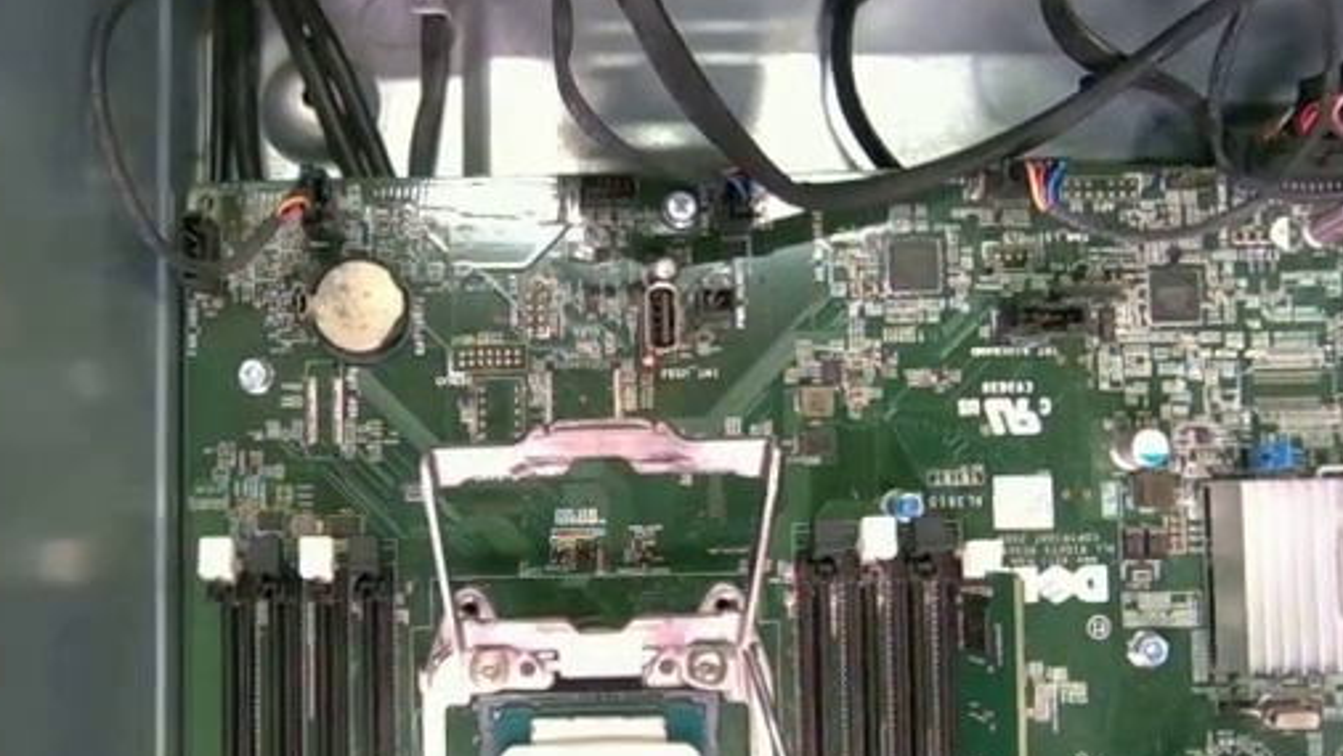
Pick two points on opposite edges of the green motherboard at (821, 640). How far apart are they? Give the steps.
Actual size ≈ 22.9 cm
Edges: (184, 640), (1232, 640)
Apparent size = 1232 − 184 = 1048 px
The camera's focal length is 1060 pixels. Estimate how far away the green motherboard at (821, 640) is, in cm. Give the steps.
Distance = focal length × actual size ÷ apparent size = 1060 × 22.9 ÷ 1048 = 23.2 cm
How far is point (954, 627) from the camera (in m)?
0.223
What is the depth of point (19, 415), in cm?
16.8
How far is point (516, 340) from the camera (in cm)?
23.5
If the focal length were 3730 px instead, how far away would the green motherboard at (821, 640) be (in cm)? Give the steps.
Distance = focal length × actual size ÷ apparent size = 3730 × 22.9 ÷ 1048 = 81.5 cm
